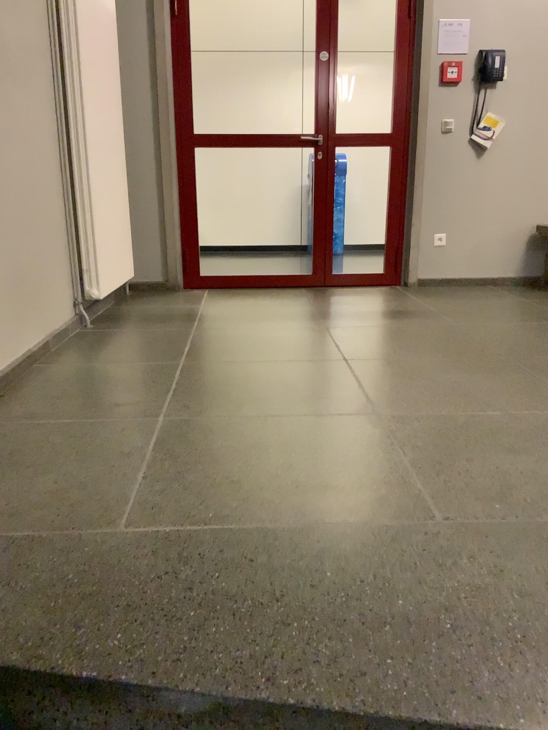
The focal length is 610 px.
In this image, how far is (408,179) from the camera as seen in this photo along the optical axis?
4398mm

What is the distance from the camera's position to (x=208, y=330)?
3.22 meters

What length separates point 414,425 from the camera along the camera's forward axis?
1940 millimetres

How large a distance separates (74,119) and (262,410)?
6.74ft

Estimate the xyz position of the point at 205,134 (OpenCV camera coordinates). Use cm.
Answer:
(-48, -160, 437)

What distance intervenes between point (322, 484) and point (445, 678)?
0.66 meters

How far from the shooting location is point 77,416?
2016mm

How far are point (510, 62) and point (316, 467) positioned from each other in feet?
12.6

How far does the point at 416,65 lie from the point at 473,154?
29.1 inches

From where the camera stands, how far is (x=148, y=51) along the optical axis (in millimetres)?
4133

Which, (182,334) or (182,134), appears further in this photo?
(182,134)

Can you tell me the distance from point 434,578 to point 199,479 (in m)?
0.66

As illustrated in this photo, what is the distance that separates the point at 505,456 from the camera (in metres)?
1.71

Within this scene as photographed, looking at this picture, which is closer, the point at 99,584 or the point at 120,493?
the point at 99,584

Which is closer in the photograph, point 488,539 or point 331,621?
point 331,621

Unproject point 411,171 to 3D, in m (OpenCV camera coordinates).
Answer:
(0.99, -1.34, 4.38)

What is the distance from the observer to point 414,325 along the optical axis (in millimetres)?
3332

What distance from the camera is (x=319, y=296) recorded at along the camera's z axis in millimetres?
4254

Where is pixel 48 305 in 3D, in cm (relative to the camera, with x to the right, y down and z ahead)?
(-105, -24, 285)

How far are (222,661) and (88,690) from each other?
0.23 meters

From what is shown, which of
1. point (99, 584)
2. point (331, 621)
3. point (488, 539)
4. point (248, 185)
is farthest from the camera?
point (248, 185)

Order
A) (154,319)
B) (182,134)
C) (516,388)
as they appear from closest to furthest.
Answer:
(516,388)
(154,319)
(182,134)

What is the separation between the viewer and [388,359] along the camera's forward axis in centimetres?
268
